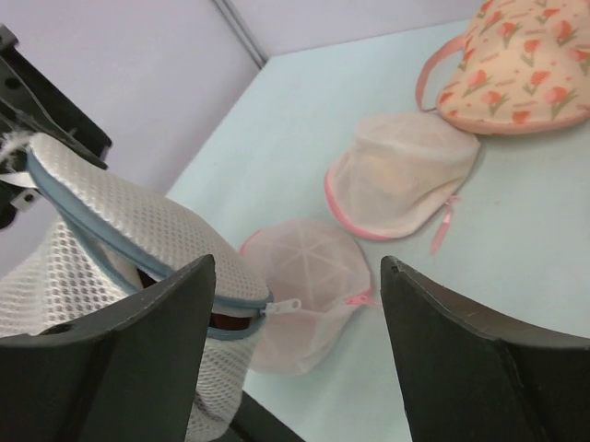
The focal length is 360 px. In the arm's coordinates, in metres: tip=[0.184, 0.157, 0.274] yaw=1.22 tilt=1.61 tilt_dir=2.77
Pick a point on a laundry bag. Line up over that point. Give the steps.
Laundry bag: at (310, 262)
Going straight down, the gripper lands at: (455, 409)
Error right in the picture: about -0.101 m
Error up in the picture: about 0.151 m
Picture right, in the arm's axes = (cos(yaw), sin(yaw)) = (cos(1.22), sin(1.22)) = (0.344, 0.939)
Picture up, in the arm's axes = (-sin(yaw), cos(yaw)) = (-0.939, 0.344)
Move = error right * picture right + error up * picture up = -0.101 * (0.344, 0.939) + 0.151 * (-0.939, 0.344) = (-0.177, -0.043) m
Goal = tip + move = (0.184, 0.157) + (-0.177, -0.043) = (0.007, 0.114) m
Length of the move = sqrt((-0.177)^2 + (-0.043)^2) = 0.182 m
Lined up before the move (within 0.02 m)? 0.182 >= 0.02, so no
